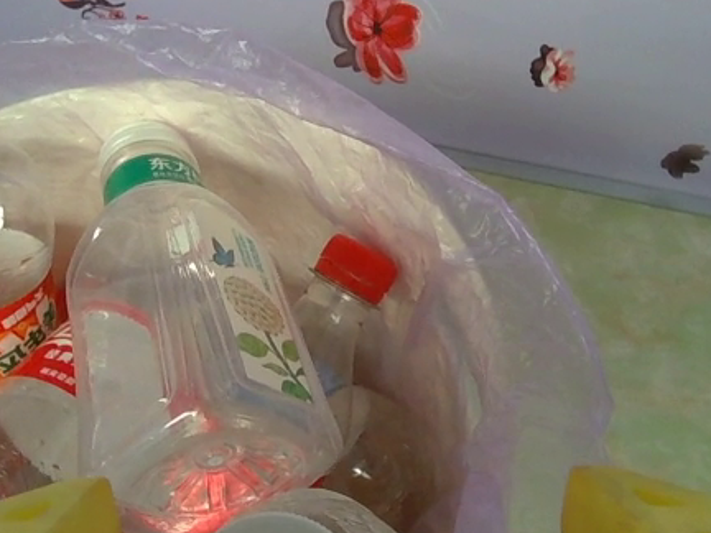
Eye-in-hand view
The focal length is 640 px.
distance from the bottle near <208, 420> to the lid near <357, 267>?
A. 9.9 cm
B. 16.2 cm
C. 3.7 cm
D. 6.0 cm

A. 9.9 cm

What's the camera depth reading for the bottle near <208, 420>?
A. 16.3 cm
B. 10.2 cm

A. 16.3 cm

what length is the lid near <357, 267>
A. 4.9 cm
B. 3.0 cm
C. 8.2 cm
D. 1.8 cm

B. 3.0 cm

